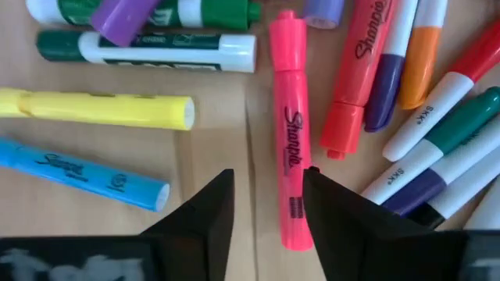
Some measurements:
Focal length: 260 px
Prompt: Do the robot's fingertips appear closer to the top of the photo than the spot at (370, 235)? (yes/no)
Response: Yes.

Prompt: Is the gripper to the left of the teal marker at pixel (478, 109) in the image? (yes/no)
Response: yes

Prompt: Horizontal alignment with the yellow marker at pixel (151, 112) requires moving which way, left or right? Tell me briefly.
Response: I'm going with left.

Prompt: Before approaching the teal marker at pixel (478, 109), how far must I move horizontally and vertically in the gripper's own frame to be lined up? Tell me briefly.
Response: You'd move 4.0 inches to the right and 1.0 inches up.

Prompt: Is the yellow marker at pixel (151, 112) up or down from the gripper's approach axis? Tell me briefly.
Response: Go up.

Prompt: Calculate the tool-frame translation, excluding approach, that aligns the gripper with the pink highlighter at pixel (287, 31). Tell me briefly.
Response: Move 0.3 inches to the right and 2.4 inches up.

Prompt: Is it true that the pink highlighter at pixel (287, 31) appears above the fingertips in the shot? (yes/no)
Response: Yes.

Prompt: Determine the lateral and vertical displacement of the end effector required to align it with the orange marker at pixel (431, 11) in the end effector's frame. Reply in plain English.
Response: Needs 3.0 inches to the right and 2.8 inches up to point at the orange marker at pixel (431, 11).

